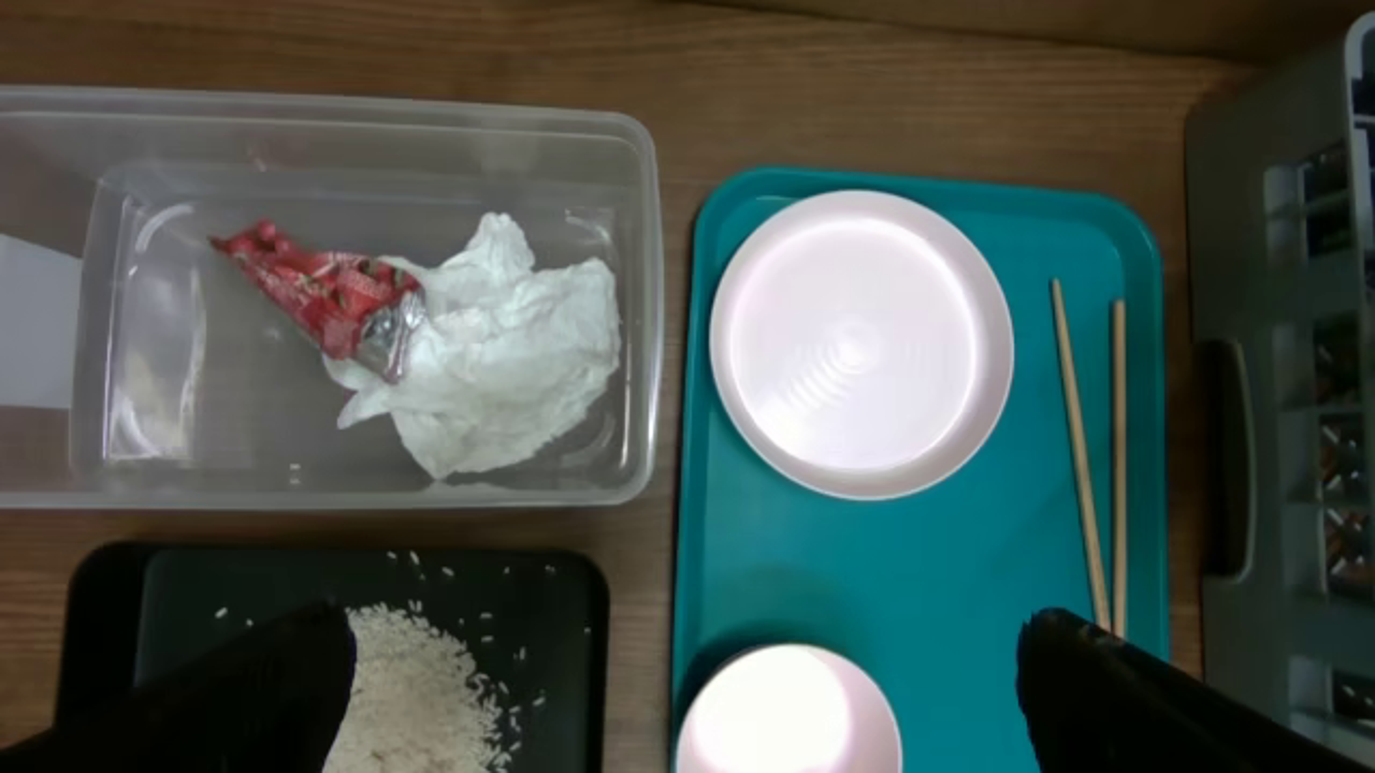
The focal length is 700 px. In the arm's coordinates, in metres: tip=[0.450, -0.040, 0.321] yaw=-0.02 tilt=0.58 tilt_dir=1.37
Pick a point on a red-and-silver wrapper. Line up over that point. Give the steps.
Red-and-silver wrapper: pixel (351, 299)
Where the gripper would land: (621, 506)
Offset right in the image: about -0.141 m
Offset up in the image: about 0.106 m
Image right, in the arm's axes = (cos(yaw), sin(yaw)) = (cos(-0.02), sin(-0.02)) = (1.000, -0.020)
Image up, in the arm's axes = (-sin(yaw), cos(yaw)) = (0.020, 1.000)
Move = offset right * image right + offset up * image up = -0.141 * (1.000, -0.020) + 0.106 * (0.020, 1.000) = (-0.139, 0.109) m
New position = tip + move = (0.450, -0.040) + (-0.139, 0.109) = (0.311, 0.069) m
Distance to move = sqrt((-0.139)^2 + 0.109^2) = 0.177 m
Lined up already (within 0.02 m)? 0.177 >= 0.02, so no
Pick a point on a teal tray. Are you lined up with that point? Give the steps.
Teal tray: pixel (905, 582)
Where the gripper would land: (621, 506)
Offset right in the image: about 0.174 m
Offset up in the image: about -0.046 m
Image right, in the arm's axes = (cos(yaw), sin(yaw)) = (cos(-0.02), sin(-0.02)) = (1.000, -0.020)
Image up, in the arm's axes = (-sin(yaw), cos(yaw)) = (0.020, 1.000)
Move = offset right * image right + offset up * image up = 0.174 * (1.000, -0.020) + (-0.046) * (0.020, 1.000) = (0.173, -0.049) m
New position = tip + move = (0.450, -0.040) + (0.173, -0.049) = (0.623, -0.089) m
Distance to move = sqrt(0.173^2 + (-0.049)^2) = 0.180 m
Lined up (within 0.02 m)? 0.180 >= 0.02, so no
